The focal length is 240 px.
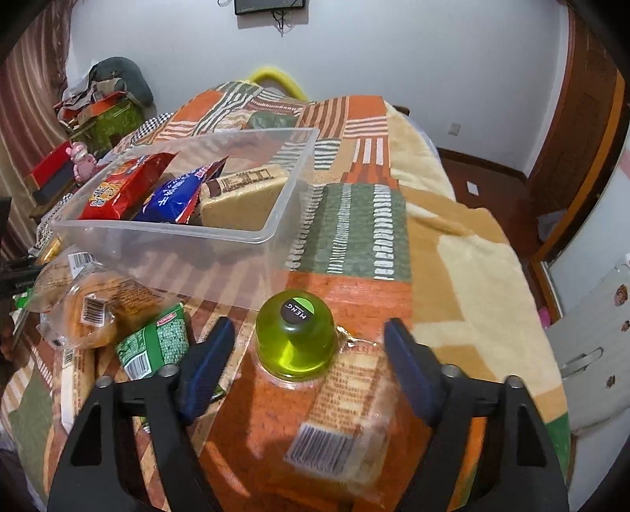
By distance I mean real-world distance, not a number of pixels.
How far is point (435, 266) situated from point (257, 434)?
17.0 centimetres

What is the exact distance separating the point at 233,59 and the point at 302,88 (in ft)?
1.618

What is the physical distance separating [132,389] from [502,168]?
231.6cm

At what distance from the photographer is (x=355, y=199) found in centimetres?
23.1

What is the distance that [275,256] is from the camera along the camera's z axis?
0.131 meters

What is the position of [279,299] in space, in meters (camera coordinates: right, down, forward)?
(-0.015, 0.020, 0.128)

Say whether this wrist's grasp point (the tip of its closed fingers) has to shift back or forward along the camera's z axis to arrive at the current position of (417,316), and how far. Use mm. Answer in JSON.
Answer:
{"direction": "forward", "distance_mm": 19}

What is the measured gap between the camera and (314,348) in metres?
0.120

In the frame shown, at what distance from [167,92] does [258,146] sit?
1.713 metres

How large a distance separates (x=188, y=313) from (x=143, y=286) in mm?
38

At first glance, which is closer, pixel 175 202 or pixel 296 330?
pixel 296 330

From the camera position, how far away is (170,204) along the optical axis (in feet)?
0.531

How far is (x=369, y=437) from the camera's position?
81 millimetres

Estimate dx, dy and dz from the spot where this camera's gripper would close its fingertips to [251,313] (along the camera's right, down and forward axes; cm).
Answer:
(-3.9, -0.2, 2.9)

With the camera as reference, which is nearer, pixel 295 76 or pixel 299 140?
pixel 299 140

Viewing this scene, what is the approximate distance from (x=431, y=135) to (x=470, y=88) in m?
0.490

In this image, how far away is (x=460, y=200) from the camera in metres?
1.179

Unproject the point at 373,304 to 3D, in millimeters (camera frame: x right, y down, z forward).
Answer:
(44, 29, 158)

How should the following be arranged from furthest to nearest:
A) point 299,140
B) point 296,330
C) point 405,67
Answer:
1. point 405,67
2. point 299,140
3. point 296,330

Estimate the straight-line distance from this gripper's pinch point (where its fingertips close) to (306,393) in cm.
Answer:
3.7

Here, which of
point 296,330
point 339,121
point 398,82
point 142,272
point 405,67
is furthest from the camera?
point 398,82

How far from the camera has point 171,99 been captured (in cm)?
123.4

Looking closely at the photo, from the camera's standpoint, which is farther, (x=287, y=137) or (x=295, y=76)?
(x=295, y=76)

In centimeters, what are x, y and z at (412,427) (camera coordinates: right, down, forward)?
(5.4, 8.6, 9.6)

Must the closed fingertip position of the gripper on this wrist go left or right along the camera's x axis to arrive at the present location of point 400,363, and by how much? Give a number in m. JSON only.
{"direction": "right", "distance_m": 0.036}

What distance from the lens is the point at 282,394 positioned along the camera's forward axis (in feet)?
0.390

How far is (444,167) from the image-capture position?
1405 millimetres
